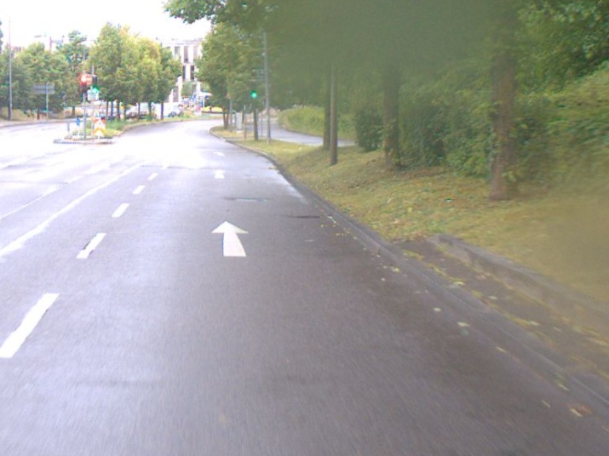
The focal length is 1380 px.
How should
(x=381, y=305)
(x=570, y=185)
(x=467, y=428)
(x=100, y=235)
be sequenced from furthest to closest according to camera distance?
(x=100, y=235) → (x=570, y=185) → (x=381, y=305) → (x=467, y=428)

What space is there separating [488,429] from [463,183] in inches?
550

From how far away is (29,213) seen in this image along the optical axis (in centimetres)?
2143

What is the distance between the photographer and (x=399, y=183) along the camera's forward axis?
23.6 metres

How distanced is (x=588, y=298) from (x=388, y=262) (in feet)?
18.8

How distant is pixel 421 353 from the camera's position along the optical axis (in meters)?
9.18

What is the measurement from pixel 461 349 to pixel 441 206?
28.2 ft

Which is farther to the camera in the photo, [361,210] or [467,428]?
[361,210]

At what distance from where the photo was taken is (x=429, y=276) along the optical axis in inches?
500

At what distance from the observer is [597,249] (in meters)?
11.9

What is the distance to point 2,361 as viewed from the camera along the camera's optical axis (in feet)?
28.3

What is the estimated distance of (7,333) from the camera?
9.74 metres

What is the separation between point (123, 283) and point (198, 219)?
8.32 metres

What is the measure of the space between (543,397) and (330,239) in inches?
391

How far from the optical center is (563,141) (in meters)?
15.5

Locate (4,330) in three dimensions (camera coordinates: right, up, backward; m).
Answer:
(-2.16, -0.71, -9.93)

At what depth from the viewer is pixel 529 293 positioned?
10.9 metres

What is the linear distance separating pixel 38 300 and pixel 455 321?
3.44 metres

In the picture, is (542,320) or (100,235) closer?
(542,320)

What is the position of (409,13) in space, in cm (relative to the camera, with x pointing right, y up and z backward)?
(177, 346, -2319)

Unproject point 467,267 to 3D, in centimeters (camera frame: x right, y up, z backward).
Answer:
(151, -35, -1301)

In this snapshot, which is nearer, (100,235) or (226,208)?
(100,235)

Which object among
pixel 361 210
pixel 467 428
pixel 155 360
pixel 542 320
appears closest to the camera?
pixel 467 428
